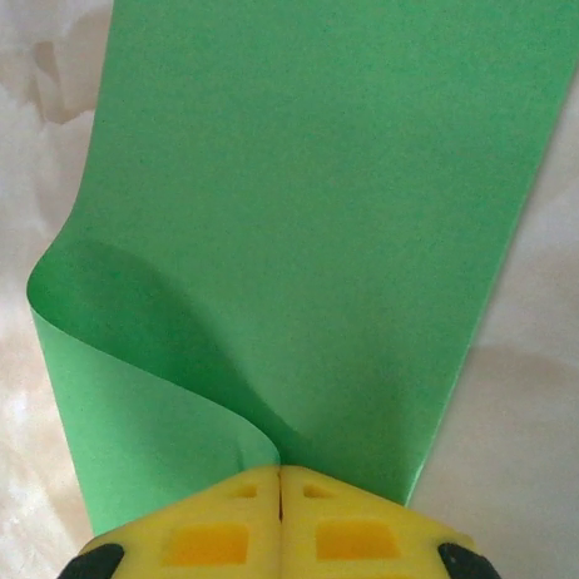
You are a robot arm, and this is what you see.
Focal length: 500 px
Prompt: Estimate how far the thin bright green paper sheet at (260, 288) sits to the left or right of the gripper tips.
Response: 0.4 cm left.

Prompt: Approach-axis distance from fingertips to the thin bright green paper sheet at (260, 288), please.
Response: Roughly 1.8 cm.

Prompt: My hand camera: how far up or down to the thin bright green paper sheet at (260, 288) from my aim?
Response: 3.4 cm up.

